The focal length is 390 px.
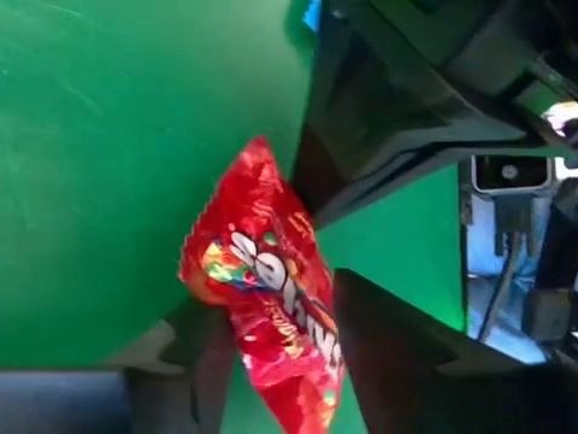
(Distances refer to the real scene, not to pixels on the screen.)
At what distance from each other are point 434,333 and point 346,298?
27 millimetres

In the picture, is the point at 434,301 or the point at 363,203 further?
the point at 434,301

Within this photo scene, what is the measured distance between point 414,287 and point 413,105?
0.439ft

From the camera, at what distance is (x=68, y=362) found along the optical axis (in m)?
0.08

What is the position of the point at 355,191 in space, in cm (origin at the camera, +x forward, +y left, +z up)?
(11.3, -1.9, 0.7)

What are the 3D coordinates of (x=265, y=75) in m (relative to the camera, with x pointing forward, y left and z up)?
(0.120, 0.007, 0.043)

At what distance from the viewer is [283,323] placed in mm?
94

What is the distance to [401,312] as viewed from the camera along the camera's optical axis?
0.259 ft

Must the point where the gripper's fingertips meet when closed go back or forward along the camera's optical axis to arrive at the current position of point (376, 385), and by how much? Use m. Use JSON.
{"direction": "back", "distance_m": 0.030}

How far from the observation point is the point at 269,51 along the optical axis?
121 mm

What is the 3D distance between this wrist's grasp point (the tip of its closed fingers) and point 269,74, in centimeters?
6.5

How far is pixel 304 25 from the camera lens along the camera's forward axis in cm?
13.4

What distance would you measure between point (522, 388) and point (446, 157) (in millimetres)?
74

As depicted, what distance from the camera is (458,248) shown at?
0.25 m

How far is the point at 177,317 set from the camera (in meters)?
0.07

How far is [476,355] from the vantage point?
6.4cm

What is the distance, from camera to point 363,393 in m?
0.09

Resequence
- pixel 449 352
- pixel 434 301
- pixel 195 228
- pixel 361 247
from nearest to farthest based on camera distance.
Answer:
pixel 449 352, pixel 195 228, pixel 361 247, pixel 434 301

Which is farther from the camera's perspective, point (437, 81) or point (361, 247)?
point (361, 247)

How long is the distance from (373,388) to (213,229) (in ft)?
0.16

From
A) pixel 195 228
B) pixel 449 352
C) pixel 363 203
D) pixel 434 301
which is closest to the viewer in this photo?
pixel 449 352

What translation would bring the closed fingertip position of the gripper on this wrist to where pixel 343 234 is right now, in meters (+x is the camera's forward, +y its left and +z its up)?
(0.046, -0.021, 0.013)

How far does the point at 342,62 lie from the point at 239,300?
0.210 ft

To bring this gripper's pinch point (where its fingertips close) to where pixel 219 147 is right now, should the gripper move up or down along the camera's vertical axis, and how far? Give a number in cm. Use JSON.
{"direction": "up", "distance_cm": 3.9}

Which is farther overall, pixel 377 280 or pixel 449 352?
pixel 377 280

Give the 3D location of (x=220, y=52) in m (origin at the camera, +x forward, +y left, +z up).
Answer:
(0.107, 0.019, 0.046)

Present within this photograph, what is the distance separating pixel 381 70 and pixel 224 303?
6.3 cm
